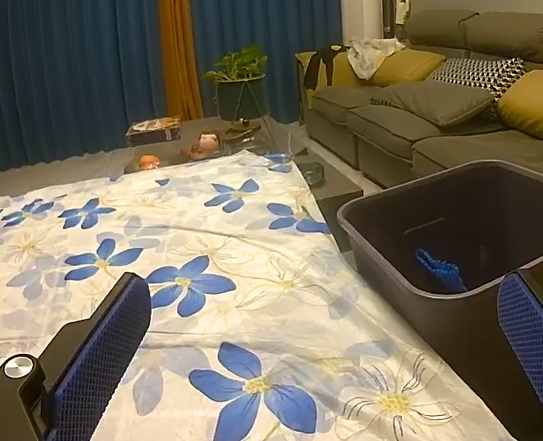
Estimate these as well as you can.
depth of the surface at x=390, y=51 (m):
2.60
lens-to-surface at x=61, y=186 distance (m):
0.75
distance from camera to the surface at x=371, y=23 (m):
3.12
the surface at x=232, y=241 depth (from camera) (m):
0.52
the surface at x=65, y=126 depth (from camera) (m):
3.17
